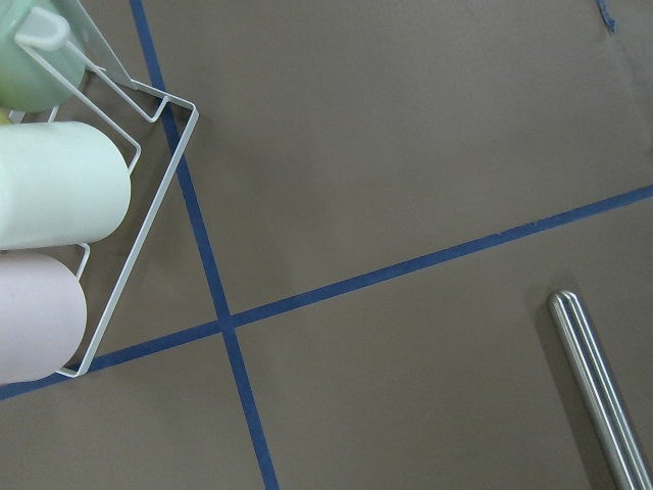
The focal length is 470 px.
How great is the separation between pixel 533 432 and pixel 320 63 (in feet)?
1.142

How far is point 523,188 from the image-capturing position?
40.3cm

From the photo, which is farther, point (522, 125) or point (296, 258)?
point (522, 125)

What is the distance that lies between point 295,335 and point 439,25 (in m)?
0.297

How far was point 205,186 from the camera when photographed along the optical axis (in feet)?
1.263

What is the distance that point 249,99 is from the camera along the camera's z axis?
39.8 centimetres

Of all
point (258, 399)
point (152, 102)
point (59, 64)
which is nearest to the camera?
point (59, 64)

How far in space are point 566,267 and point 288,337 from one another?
0.778 ft

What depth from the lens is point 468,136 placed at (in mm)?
406

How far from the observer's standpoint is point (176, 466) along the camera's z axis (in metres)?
0.353

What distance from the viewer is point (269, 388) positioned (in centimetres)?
36.6

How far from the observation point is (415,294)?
0.384m

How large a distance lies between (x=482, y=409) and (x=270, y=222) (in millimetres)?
224

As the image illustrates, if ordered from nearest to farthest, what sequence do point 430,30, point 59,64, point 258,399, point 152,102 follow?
point 59,64, point 258,399, point 152,102, point 430,30

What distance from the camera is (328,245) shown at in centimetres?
38.5

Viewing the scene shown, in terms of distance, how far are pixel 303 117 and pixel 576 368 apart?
0.298m

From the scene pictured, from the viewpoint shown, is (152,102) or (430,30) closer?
(152,102)

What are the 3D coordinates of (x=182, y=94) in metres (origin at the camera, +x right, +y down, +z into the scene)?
(-0.120, -0.127, 0.394)

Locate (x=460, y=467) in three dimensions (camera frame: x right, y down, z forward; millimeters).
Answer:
(103, 169, 367)

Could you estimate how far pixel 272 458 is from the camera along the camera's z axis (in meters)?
0.358

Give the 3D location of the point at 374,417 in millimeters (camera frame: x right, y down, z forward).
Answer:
(37, 131, 368)

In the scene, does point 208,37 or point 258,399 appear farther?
point 208,37

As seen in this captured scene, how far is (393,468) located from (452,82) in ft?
1.055
